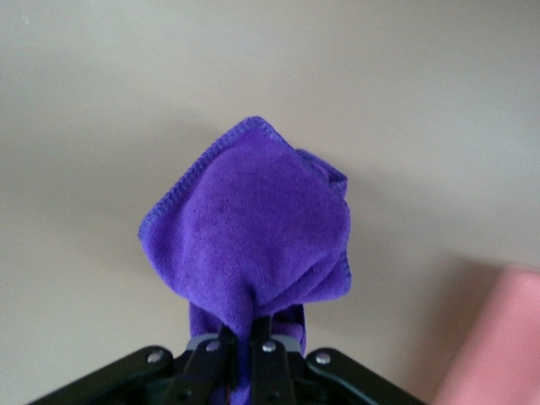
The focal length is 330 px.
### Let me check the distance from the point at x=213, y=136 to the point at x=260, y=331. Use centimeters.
20.7 centimeters

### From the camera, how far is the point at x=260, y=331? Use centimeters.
13.1 centimeters

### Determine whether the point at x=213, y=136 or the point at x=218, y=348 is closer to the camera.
the point at x=218, y=348

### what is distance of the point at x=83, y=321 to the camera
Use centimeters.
36.4 centimeters

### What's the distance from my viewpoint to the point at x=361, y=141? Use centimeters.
29.9 centimeters

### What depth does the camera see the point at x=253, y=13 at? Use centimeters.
26.7 centimeters

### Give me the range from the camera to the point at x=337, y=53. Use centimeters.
27.6 centimeters

